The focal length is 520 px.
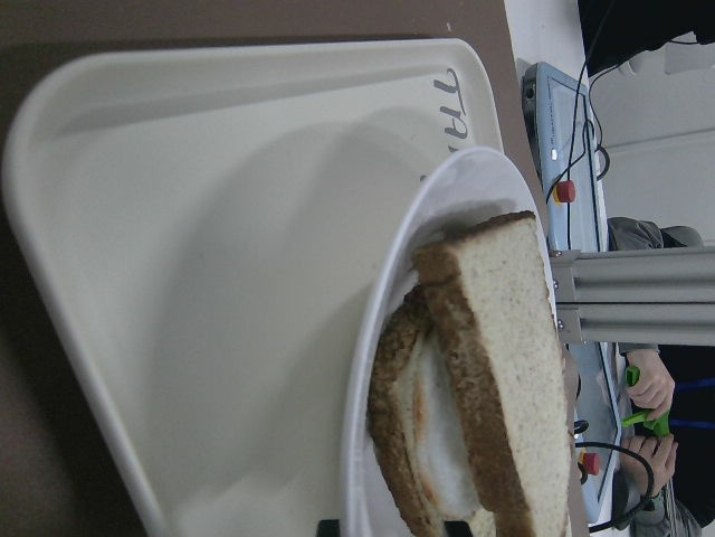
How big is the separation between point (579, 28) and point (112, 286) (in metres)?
0.982

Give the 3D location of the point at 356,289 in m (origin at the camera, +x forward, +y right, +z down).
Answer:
(0.217, 0.000, 0.008)

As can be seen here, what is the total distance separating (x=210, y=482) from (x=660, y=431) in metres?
1.058

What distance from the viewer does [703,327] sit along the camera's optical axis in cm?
33.7

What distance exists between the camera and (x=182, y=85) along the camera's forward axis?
0.489 ft

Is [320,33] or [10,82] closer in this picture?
[10,82]

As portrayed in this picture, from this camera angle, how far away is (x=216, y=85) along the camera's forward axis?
0.523ft

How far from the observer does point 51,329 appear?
125mm

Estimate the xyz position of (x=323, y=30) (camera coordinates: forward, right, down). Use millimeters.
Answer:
(209, -14, -97)

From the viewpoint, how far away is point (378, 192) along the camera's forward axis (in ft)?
0.760

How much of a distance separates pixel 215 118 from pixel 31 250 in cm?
7.1

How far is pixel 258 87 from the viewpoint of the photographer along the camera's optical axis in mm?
175

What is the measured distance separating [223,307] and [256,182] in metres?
0.044

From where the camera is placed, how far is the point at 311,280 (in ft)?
0.640

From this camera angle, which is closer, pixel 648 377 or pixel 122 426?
pixel 122 426

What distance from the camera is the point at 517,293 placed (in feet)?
0.629

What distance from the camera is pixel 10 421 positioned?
0.118 meters

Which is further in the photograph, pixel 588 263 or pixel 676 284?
pixel 588 263

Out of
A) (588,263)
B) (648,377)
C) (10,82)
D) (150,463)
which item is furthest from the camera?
(648,377)

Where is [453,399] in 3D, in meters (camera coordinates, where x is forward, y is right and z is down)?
(0.171, 0.031, 0.043)

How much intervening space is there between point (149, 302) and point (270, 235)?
1.99 inches

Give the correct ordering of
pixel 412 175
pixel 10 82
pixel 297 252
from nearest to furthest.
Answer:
pixel 10 82, pixel 297 252, pixel 412 175
